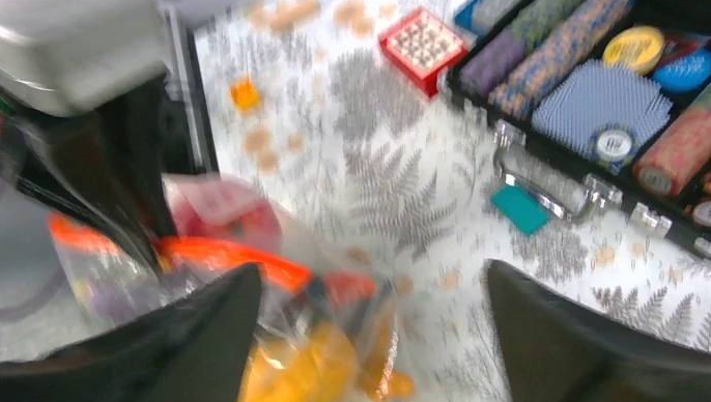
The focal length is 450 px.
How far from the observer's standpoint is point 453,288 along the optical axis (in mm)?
392

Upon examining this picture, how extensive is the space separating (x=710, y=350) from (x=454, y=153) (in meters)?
0.268

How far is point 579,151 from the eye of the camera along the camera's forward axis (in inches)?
14.82

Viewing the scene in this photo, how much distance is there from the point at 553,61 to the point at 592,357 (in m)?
0.407

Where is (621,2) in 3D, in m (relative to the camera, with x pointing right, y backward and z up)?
(0.261, -0.429, 0.194)

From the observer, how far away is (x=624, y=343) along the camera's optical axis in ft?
0.249

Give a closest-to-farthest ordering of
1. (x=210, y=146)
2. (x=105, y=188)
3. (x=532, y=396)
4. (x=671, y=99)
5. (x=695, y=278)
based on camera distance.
1. (x=532, y=396)
2. (x=105, y=188)
3. (x=695, y=278)
4. (x=671, y=99)
5. (x=210, y=146)

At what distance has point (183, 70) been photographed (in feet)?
2.147

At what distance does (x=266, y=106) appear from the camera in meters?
0.578

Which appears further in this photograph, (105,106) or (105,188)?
(105,188)

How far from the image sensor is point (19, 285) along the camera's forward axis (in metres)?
0.565

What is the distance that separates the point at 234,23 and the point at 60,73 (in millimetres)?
619

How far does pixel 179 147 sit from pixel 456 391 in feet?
1.409

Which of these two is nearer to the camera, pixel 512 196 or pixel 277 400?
pixel 277 400

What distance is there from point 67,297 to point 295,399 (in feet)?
1.393

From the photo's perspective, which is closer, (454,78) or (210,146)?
(454,78)

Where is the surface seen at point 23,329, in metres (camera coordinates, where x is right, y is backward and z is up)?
(-0.384, -0.528, -0.150)

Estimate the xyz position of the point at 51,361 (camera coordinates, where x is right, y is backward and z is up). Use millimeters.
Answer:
(-48, -72, -26)

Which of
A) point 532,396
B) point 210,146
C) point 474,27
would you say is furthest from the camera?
point 210,146

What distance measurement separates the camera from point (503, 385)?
0.343m

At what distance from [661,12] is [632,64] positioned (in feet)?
0.226

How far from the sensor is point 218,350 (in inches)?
4.22

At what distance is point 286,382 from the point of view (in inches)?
8.95
